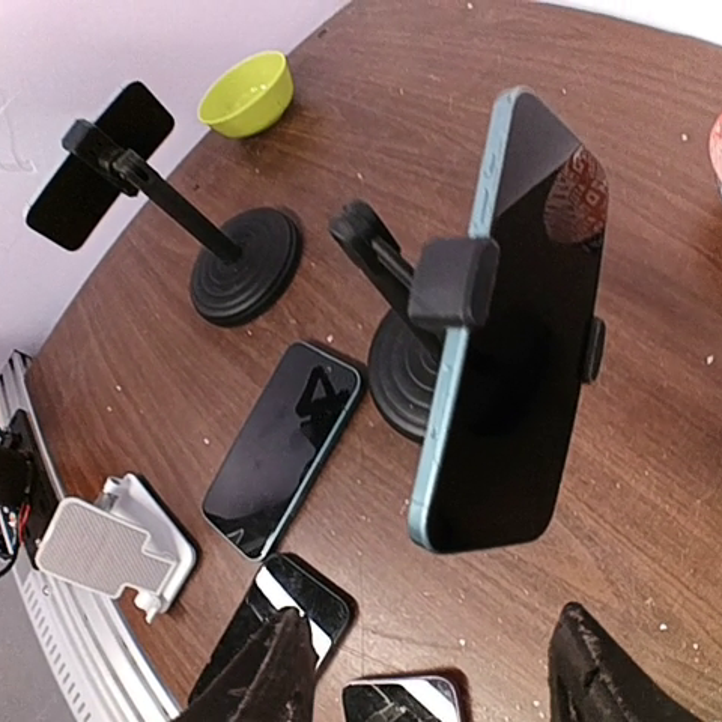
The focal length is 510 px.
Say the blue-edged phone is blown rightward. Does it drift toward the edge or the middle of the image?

the edge

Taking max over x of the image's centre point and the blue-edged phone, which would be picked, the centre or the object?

the object

